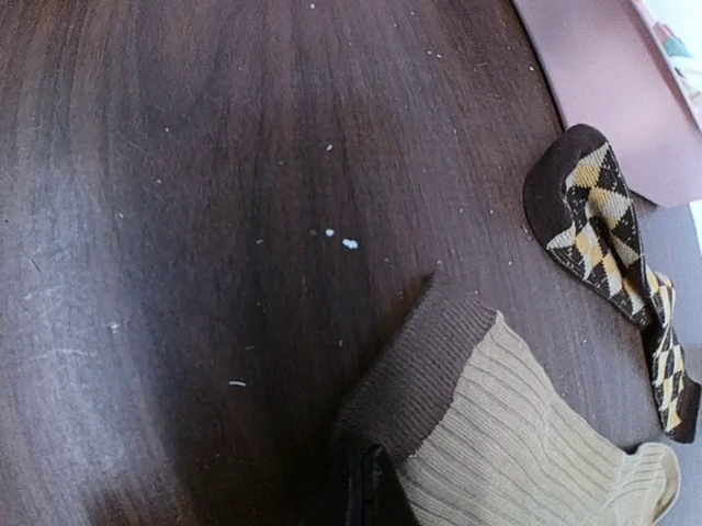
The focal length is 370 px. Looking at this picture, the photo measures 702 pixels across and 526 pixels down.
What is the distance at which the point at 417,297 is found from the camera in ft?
0.389

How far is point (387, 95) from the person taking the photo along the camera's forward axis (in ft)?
0.439

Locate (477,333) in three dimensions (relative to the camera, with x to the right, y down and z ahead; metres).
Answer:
(0.042, 0.025, 0.122)

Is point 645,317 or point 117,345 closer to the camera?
point 117,345

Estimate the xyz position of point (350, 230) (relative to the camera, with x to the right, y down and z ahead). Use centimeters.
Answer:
(-0.2, -0.9, 11.3)

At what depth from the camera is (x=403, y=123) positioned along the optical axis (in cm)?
13.4

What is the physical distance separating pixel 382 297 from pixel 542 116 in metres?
0.161

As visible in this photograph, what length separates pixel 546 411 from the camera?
0.134 m

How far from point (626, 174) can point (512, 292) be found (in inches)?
5.99

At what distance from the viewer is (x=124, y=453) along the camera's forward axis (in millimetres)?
70

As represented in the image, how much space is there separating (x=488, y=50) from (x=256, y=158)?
6.31 inches

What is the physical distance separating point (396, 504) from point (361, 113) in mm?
119

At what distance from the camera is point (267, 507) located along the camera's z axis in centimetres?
8.2

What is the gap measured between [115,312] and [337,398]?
0.206 ft

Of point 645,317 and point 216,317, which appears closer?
point 216,317

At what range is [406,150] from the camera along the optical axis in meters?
0.131

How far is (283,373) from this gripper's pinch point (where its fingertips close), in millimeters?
33

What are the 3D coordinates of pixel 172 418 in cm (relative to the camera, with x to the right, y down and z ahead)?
(-4.5, 3.8, 7.8)

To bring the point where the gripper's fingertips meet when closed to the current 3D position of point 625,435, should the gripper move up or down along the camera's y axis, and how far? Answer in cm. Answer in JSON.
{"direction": "down", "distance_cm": 5.5}

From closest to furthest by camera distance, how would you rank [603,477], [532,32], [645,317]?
[603,477] → [645,317] → [532,32]

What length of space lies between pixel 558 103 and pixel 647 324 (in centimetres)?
15.6

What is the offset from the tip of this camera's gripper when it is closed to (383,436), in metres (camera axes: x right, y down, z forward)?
(0.006, -0.004, 0.007)

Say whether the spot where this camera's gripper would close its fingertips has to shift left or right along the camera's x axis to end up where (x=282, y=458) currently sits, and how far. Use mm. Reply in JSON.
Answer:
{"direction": "left", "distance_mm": 21}

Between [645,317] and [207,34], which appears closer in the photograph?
[207,34]

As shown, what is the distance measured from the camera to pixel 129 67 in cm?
8.9

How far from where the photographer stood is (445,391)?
11.1 centimetres

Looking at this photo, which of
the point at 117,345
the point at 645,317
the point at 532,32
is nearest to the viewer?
the point at 117,345
